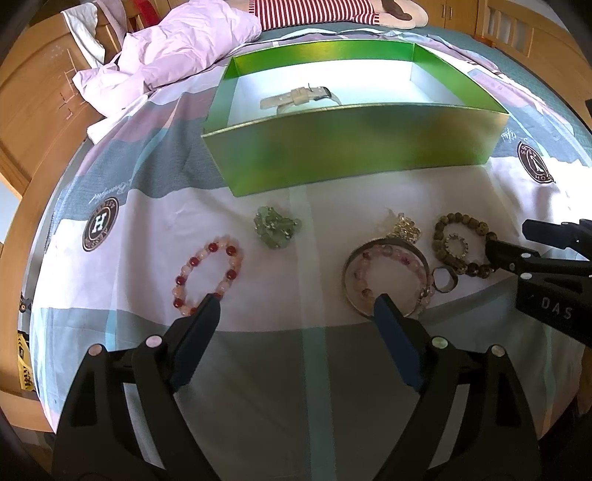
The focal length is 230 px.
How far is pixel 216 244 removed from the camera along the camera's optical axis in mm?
174

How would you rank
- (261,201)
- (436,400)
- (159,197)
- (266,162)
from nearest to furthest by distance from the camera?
1. (436,400)
2. (266,162)
3. (261,201)
4. (159,197)

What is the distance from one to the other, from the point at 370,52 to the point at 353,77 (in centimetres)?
4.9

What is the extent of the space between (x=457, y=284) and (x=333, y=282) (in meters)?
0.094

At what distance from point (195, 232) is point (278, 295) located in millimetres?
92

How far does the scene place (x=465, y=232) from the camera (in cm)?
14.9

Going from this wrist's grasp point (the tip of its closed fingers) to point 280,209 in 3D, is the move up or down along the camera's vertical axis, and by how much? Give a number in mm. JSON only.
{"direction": "up", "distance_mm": 55}

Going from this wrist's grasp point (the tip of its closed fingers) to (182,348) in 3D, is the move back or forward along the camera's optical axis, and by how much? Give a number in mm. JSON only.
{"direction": "back", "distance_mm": 62}

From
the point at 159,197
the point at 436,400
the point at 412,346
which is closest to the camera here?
the point at 436,400

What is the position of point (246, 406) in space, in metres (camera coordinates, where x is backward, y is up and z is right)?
(-0.113, -0.110, -0.032)

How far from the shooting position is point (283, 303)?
0.146 m

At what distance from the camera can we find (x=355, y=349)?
0.125 meters

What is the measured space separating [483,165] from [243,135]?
0.242 metres

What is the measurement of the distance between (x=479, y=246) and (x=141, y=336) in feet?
0.895

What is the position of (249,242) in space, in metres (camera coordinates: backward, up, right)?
(-0.171, -0.005, -0.036)

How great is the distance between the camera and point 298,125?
137 millimetres

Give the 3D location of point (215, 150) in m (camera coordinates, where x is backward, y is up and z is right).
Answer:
(-0.146, 0.060, -0.056)

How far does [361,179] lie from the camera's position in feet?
0.608

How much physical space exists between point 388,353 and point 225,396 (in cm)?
10.9

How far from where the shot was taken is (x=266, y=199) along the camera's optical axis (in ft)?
0.616

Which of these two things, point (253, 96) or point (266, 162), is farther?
point (253, 96)

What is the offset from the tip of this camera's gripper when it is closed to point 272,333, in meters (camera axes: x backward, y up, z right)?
(-0.006, -0.028, -0.015)

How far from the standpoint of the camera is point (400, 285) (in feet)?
0.458

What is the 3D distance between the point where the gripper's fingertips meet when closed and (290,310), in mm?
19

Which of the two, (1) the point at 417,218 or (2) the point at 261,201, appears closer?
(1) the point at 417,218

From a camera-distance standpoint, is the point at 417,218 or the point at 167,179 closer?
the point at 417,218

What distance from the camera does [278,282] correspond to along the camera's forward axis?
0.153 meters
